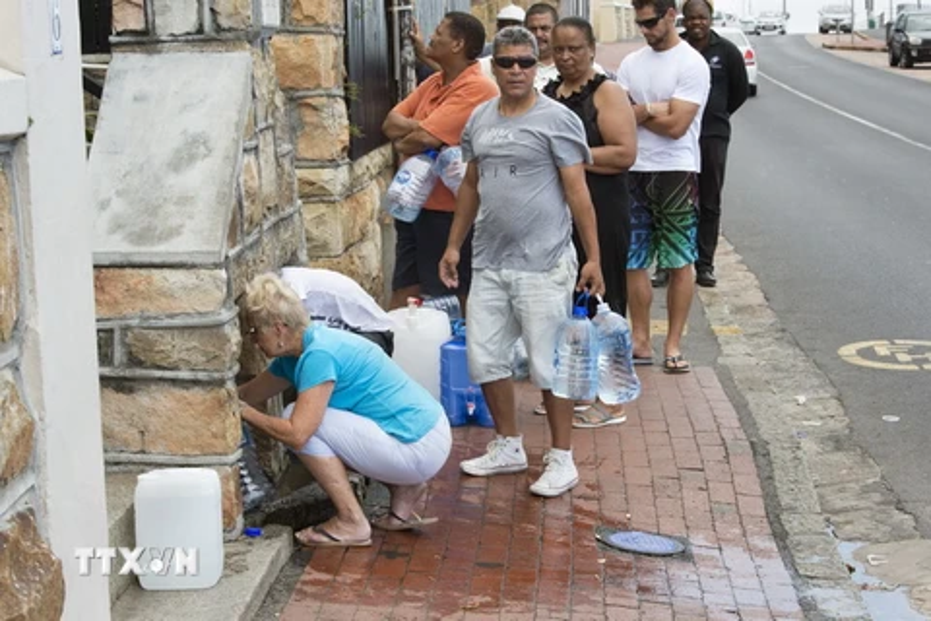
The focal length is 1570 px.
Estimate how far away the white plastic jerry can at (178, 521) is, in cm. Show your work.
Endpoints: (179, 467), (178, 590)
True size ≈ 38.8 cm
Size in the image = √((179 − 178)² + (590 − 467)²) = 123 px
Depth = focal length × true size / size in the image = 1570 × 38.8 / 123 = 495.3 cm
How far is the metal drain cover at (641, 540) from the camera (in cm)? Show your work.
Endpoints: (595, 535), (686, 549)
True size ≈ 34.7 cm
Size in the image = √((686 − 595)² + (549 − 535)²) = 92 px
Depth = focal length × true size / size in the image = 1570 × 34.7 / 92 = 592.2 cm
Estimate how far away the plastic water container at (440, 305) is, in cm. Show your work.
Endpoints: (422, 305), (460, 305)
True size ≈ 19.8 cm
Size in the image = 460 − 422 = 38 px
Depth = focal length × true size / size in the image = 1570 × 19.8 / 38 = 818.1 cm
